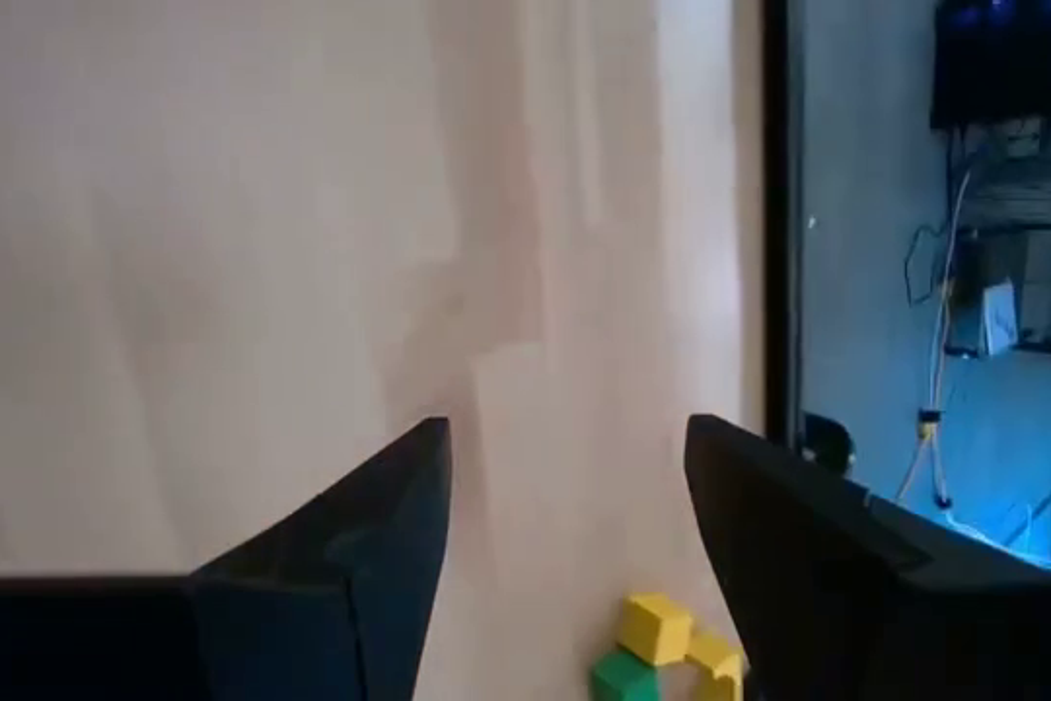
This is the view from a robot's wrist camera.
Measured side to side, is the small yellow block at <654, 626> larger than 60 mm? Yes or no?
No
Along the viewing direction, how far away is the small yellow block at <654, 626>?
It's roughly 38.2 cm from the lens.
